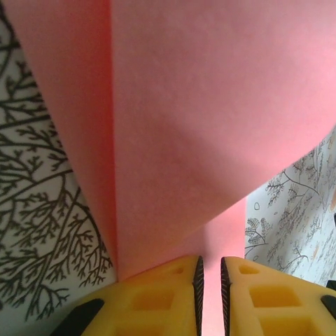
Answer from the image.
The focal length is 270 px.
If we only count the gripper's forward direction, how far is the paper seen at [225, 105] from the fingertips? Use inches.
0.3 inches
